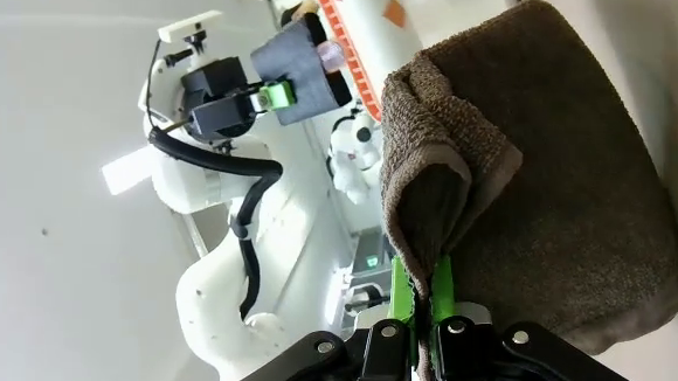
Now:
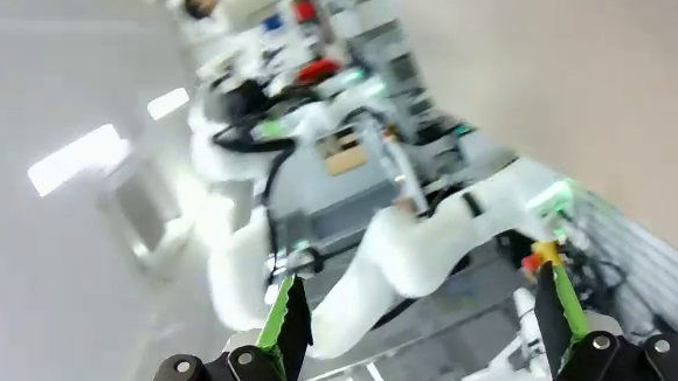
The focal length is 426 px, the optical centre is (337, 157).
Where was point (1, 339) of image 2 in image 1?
[47, 328]
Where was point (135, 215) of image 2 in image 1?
[207, 218]
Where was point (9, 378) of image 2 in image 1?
[47, 364]
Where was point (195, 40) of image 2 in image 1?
hidden
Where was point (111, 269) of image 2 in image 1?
[173, 270]
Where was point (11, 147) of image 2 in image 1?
[87, 143]
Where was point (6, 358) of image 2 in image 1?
[48, 346]
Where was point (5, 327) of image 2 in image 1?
[52, 317]
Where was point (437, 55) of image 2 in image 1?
hidden
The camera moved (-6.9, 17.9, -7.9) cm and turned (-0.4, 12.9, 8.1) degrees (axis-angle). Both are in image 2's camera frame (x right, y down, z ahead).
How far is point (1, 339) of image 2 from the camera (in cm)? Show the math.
In image 1: (47, 328)
Lens distortion: too large to triangulate
Estimated depth ≈ 120.0 cm
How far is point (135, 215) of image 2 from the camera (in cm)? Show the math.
In image 1: (207, 218)
Lens distortion: too large to triangulate
Estimated depth ≈ 272.3 cm
